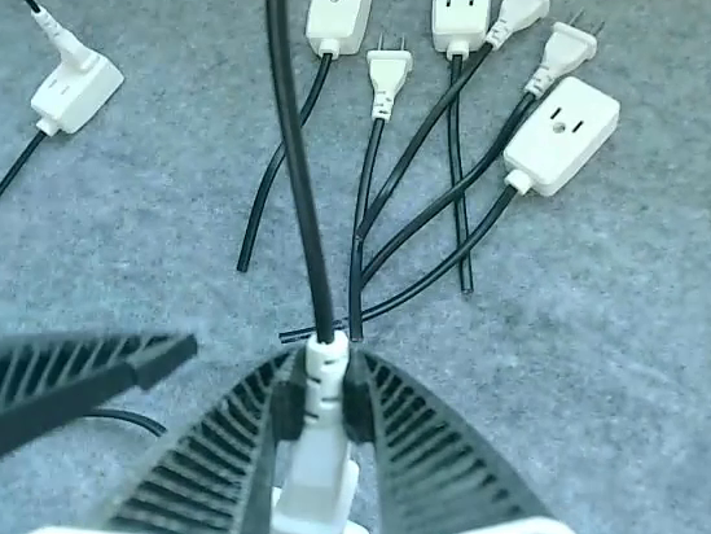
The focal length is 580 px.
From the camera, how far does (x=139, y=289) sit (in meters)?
0.297

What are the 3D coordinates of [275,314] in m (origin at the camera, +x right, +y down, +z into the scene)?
(-0.038, 0.022, 0.274)

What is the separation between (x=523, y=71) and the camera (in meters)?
0.295

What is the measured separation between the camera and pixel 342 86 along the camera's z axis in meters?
0.318

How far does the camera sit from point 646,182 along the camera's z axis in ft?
0.848

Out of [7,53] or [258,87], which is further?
[7,53]

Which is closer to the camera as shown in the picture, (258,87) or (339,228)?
(339,228)

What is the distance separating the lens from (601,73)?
28.5 centimetres

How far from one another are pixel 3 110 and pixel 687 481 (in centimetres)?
42.2

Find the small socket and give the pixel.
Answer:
(338,7)

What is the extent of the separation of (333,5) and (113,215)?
0.166 m

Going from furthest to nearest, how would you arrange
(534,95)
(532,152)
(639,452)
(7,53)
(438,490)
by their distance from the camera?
(7,53)
(534,95)
(532,152)
(639,452)
(438,490)

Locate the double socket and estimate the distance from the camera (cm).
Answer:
(461, 1), 29.5 cm

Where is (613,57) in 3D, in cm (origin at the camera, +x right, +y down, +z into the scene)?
(12.8, -10.4, 28.6)

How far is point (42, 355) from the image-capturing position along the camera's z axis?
0.131m

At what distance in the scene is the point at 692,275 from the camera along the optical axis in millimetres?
240

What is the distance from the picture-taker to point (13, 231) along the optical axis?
33.3cm

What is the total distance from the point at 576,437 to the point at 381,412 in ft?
0.491

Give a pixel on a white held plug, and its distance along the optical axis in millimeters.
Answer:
[317, 458], 125 millimeters

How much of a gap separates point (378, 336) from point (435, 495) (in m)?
0.173

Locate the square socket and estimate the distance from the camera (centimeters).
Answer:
[561, 134], 25.6 centimeters
